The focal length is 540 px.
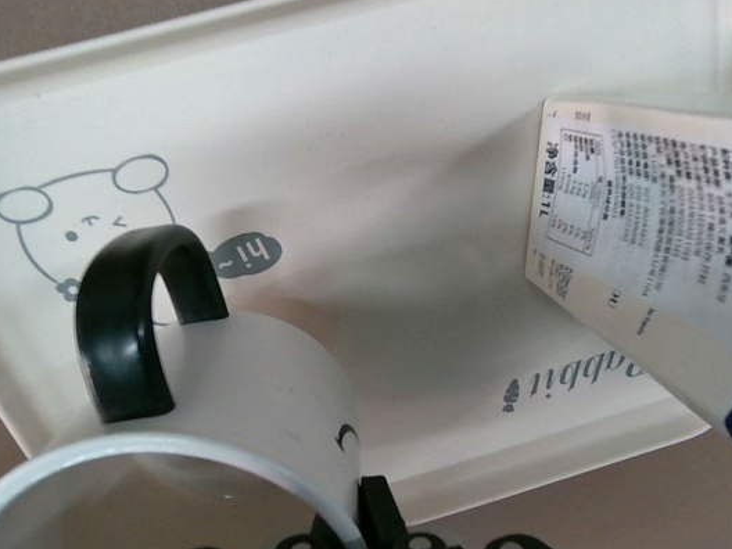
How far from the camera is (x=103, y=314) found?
110 millimetres

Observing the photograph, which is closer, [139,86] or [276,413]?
[276,413]

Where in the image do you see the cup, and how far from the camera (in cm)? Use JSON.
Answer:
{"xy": [247, 422], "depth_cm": 12.1}

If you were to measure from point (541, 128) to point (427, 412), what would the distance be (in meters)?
0.13

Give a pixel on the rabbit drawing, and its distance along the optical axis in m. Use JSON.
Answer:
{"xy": [81, 228], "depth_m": 0.195}

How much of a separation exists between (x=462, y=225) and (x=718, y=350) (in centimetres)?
10.5

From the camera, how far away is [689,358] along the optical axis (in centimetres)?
13.2

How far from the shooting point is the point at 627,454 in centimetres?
24.5

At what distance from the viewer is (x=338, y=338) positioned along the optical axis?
0.22 meters

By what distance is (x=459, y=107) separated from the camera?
0.640 ft

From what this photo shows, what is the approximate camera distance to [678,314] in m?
0.14

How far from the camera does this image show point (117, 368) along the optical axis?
11.0cm

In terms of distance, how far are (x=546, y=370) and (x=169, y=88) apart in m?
0.19

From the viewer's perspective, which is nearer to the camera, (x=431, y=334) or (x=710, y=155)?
(x=710, y=155)

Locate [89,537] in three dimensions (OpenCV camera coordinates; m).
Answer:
(-0.083, 0.079, 0.161)

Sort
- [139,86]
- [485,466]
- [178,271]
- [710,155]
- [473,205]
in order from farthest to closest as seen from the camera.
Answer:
[485,466]
[473,205]
[139,86]
[178,271]
[710,155]

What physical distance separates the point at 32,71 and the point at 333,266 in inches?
4.53

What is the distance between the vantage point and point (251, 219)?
20.1 centimetres

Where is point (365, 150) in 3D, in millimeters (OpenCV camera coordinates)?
(0, -45, 197)
